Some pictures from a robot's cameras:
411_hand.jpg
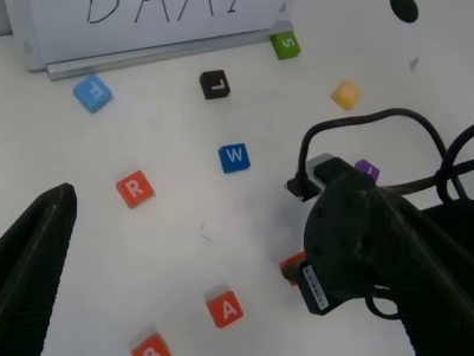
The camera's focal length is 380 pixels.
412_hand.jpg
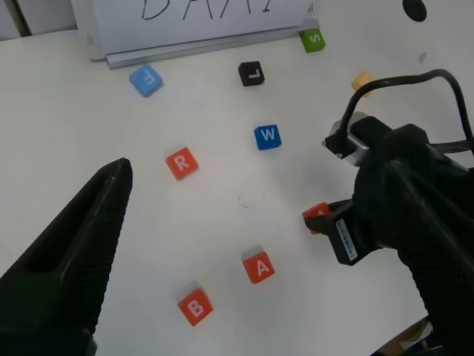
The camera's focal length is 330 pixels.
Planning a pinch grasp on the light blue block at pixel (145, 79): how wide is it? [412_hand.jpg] 3.4 cm
